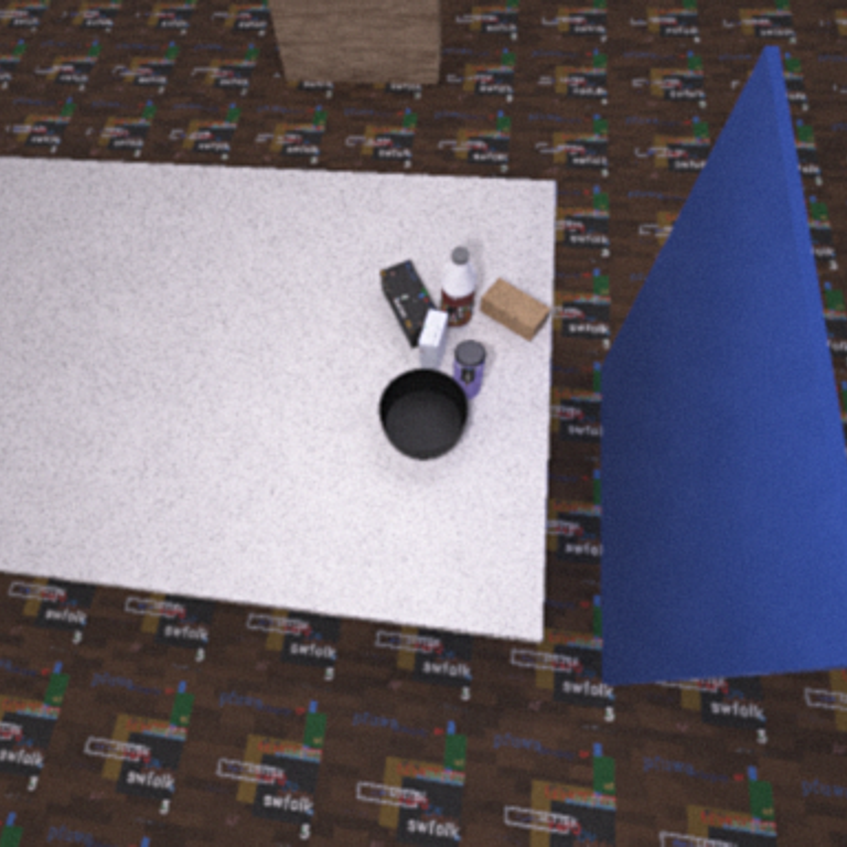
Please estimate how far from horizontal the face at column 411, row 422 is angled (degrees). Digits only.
0

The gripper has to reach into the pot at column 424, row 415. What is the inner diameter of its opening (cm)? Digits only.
15.3

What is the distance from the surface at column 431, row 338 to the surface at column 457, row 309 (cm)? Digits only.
11.1

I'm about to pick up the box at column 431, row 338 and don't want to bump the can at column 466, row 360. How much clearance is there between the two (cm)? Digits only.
3.2

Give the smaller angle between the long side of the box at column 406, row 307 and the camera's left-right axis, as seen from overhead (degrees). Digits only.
66

